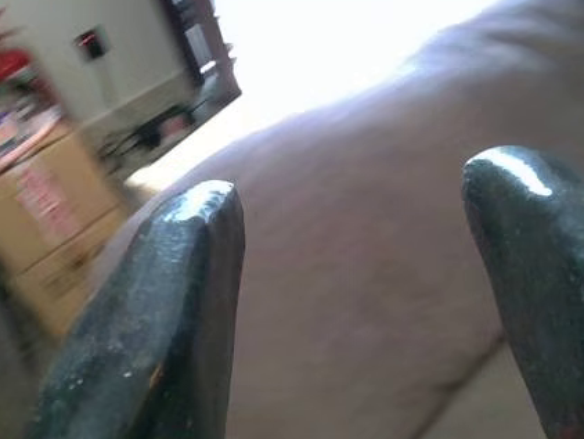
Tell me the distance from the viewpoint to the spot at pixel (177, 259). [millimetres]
about 67 millimetres
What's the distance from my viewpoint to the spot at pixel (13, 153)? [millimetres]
about 988 millimetres
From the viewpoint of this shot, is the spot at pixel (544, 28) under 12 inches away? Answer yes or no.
no
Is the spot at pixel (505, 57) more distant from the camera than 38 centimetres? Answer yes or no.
yes
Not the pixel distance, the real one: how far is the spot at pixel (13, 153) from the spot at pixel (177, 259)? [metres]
about 1.045 metres
